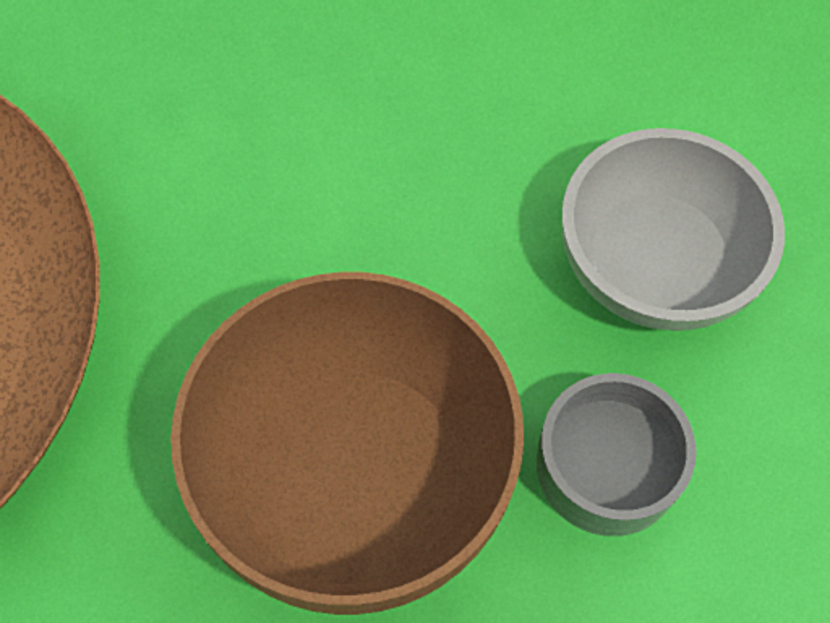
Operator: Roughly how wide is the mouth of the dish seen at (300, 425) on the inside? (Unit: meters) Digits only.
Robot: 0.106
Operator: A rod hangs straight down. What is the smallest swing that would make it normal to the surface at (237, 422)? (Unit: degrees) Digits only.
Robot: 58
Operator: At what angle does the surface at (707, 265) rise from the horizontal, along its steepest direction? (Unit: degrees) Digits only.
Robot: 0
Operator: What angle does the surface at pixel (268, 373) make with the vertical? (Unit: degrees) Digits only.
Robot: 29
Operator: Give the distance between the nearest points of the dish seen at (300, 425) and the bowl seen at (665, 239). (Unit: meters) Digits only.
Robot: 0.051
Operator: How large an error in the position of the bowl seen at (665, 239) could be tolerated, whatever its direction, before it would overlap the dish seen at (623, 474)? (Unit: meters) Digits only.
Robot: 0.022
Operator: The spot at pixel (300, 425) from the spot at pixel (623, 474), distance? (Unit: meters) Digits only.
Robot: 0.116
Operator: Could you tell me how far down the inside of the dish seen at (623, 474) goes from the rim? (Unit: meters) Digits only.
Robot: 0.017
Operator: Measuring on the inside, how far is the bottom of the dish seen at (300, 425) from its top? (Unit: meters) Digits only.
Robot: 0.047
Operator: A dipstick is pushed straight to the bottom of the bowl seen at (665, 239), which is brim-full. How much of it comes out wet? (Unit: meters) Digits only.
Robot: 0.024
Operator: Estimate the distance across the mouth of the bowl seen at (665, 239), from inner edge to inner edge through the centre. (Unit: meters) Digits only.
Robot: 0.073
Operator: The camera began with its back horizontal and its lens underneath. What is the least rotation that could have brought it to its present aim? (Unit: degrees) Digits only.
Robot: 26
